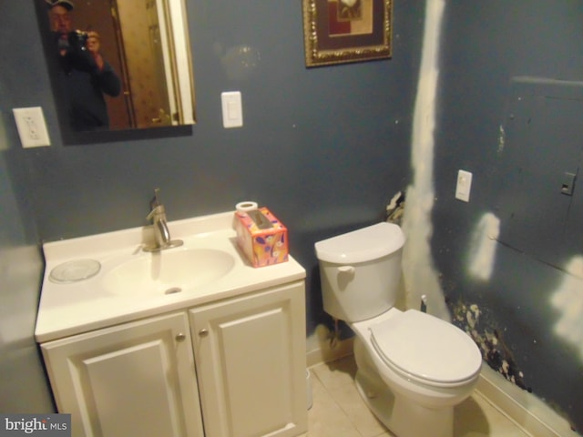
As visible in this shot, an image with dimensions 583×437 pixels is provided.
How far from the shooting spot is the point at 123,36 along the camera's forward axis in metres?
1.36

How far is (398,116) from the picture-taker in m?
1.86

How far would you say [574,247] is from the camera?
1369mm

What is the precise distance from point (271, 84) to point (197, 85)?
0.28 meters

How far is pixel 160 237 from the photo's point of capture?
1.50 m

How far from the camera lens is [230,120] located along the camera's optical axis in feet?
5.12

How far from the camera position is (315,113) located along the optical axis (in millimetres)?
1698

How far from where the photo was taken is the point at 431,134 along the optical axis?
185cm

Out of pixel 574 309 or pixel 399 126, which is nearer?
pixel 574 309

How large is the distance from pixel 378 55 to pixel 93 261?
134 cm

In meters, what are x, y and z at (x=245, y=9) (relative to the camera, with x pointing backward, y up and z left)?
(-1.48, 0.72, 0.16)

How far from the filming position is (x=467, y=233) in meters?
1.76

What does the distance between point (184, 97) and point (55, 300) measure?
0.76 m

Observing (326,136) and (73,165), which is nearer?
(73,165)

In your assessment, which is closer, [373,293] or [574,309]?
[574,309]

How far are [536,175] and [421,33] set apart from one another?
76 centimetres

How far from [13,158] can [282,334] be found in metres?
0.99

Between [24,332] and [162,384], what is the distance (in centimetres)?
45

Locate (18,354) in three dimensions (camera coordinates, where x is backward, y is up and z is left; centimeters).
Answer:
(-93, -30, 60)

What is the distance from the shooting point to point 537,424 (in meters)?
1.61

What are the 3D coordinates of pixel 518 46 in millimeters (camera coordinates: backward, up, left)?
(-1437, 579, -766)
